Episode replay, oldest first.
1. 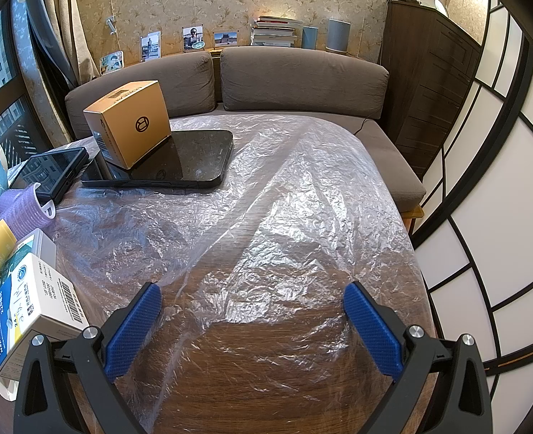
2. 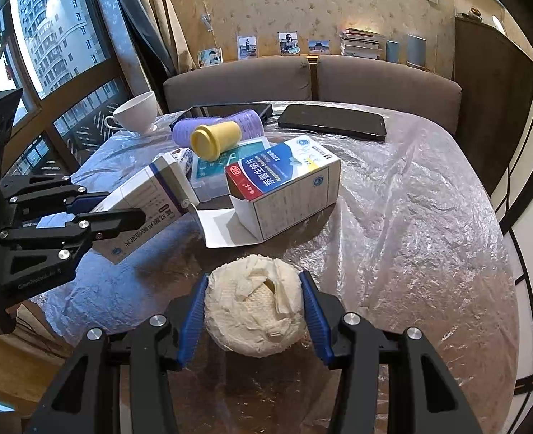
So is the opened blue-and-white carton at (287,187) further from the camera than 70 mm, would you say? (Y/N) Y.
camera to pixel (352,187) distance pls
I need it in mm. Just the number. 209
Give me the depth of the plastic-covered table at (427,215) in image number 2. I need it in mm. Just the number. 174
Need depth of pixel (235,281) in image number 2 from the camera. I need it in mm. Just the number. 108
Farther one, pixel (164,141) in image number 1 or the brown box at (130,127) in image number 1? pixel (164,141) in image number 1
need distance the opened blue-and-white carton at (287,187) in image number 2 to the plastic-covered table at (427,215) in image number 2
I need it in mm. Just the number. 146
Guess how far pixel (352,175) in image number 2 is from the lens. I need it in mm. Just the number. 219
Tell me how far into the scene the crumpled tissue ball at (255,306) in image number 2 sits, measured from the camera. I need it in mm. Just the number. 101
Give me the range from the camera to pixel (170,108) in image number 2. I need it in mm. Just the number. 1332
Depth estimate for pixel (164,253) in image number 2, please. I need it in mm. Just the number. 187
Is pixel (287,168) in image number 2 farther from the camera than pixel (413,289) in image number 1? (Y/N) Y.
